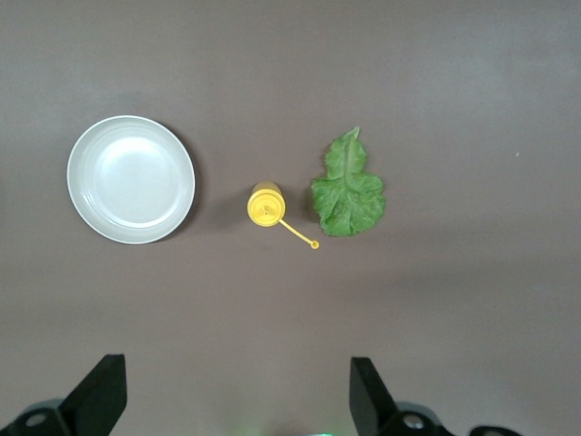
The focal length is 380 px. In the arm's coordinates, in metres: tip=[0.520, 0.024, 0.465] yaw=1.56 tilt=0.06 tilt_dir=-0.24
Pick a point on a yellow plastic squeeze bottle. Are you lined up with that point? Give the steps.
Yellow plastic squeeze bottle: pixel (267, 205)
Spot straight below the gripper: (261, 212)
Offset right in the picture ≈ 0.012 m
Offset up in the picture ≈ 0.029 m
Picture right, in the arm's axes = (cos(yaw), sin(yaw)) = (cos(1.56), sin(1.56)) = (0.011, 1.000)
Picture up, in the arm's axes = (-sin(yaw), cos(yaw)) = (-1.000, 0.011)
Move = offset right × picture right + offset up × picture up = 0.012 × (0.011, 1.000) + 0.029 × (-1.000, 0.011) = (-0.029, 0.012) m
Goal = tip + move = (0.520, 0.024) + (-0.029, 0.012) = (0.491, 0.036) m
Length of the move = √((-0.029)² + 0.012²) = 0.031 m
Lined up (within 0.02 m)? 0.031 ≥ 0.02, so no
